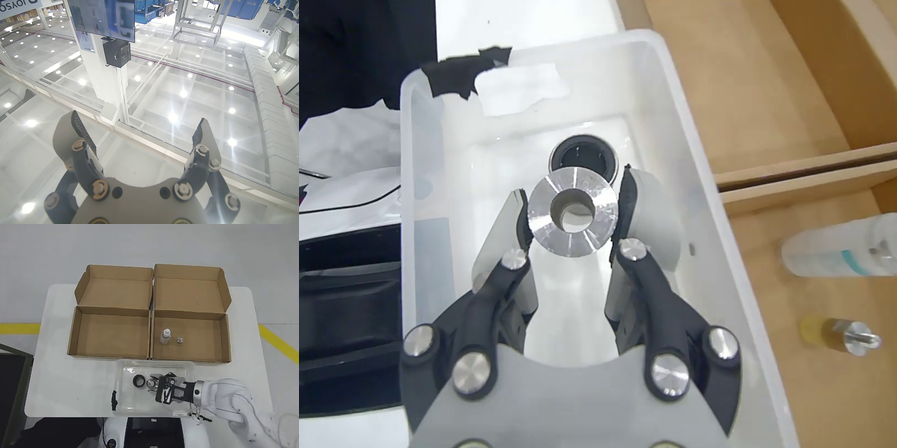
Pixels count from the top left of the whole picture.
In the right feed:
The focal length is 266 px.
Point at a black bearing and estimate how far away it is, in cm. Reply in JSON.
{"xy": [583, 158], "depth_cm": 21.3}
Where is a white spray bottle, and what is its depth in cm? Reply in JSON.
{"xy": [858, 252], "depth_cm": 15.8}
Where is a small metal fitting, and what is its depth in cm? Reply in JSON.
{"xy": [838, 335], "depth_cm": 18.0}
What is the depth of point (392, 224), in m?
0.488
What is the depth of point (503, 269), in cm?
8.4
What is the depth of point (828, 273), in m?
0.189
